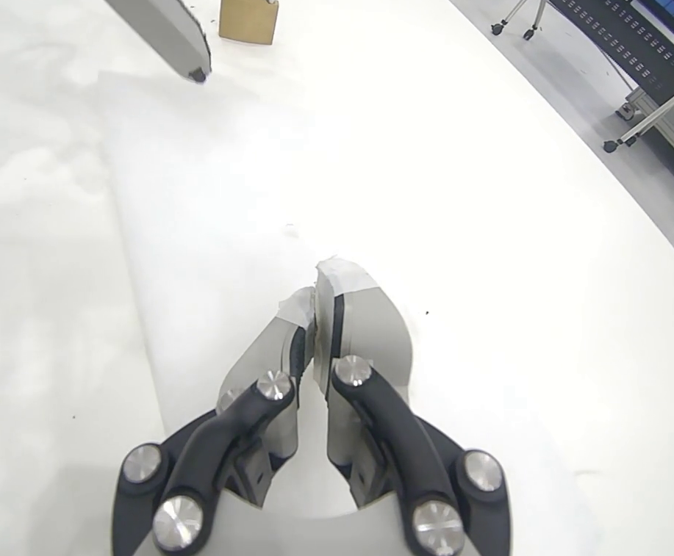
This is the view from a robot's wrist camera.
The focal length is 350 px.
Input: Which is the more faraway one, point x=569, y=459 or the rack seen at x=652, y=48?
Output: The rack seen at x=652, y=48.
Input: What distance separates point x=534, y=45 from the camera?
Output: 275.0 cm.
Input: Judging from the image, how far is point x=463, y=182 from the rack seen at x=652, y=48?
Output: 274.0 cm.
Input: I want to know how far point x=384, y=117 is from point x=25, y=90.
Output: 26.1 cm.
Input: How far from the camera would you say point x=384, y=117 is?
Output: 30.2 cm.
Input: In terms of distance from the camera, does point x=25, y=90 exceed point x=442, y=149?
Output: No.
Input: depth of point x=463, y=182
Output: 29.9 cm.
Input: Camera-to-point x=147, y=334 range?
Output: 15.8 cm.
